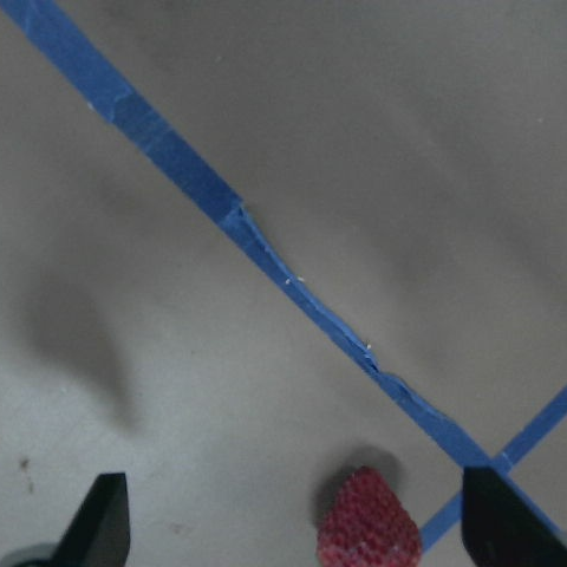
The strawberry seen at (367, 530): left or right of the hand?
My answer: right.
